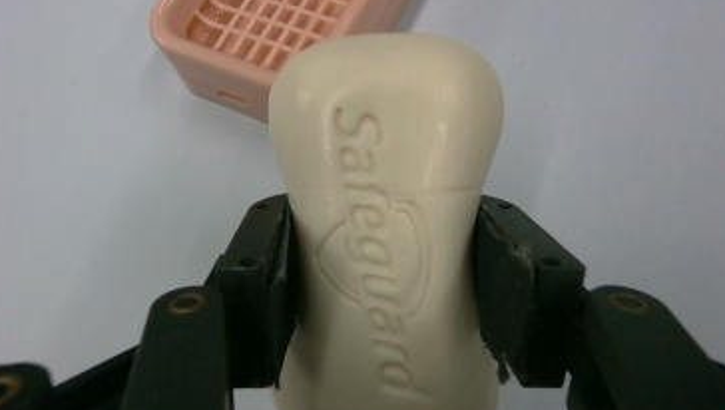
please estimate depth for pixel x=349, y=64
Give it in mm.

Around 80 mm.

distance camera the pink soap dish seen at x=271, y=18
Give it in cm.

Around 18.4 cm.

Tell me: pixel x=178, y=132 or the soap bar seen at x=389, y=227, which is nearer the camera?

The soap bar seen at x=389, y=227.

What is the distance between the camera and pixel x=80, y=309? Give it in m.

Around 0.171 m.

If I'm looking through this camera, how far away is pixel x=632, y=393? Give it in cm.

Around 5.4 cm.

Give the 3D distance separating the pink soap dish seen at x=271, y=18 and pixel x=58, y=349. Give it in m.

Around 0.161 m.

